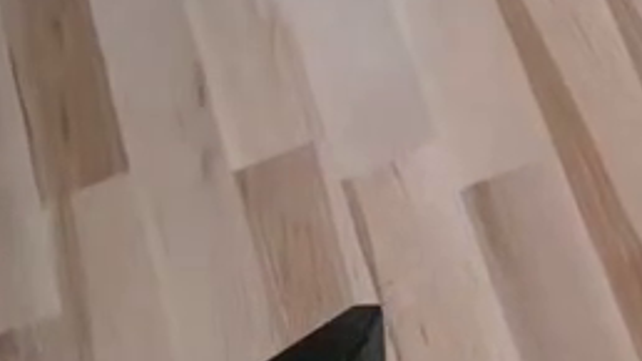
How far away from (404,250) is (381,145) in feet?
0.154

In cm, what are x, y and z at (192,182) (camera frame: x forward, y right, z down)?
(37.3, -5.3, 0.1)

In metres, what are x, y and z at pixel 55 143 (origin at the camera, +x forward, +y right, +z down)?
(0.401, -0.117, -0.017)

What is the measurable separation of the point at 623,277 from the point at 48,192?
0.843 ft

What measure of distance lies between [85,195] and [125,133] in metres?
0.033

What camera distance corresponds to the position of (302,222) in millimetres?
352

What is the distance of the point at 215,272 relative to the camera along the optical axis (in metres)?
0.359

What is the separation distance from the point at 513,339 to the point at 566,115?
0.096m

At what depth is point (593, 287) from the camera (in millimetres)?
304

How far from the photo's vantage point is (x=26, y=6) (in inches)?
16.83

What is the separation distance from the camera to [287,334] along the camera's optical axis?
13.42 inches

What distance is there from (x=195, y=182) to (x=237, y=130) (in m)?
0.029

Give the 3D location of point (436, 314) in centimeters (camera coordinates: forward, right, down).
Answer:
(32.3, 4.7, 5.4)

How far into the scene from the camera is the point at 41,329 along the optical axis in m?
0.378

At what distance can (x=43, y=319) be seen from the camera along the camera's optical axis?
0.378m

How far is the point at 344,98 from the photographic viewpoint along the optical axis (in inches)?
14.21

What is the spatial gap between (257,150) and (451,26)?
3.99 inches

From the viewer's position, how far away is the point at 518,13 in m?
0.345

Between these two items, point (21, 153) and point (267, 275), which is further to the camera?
point (21, 153)
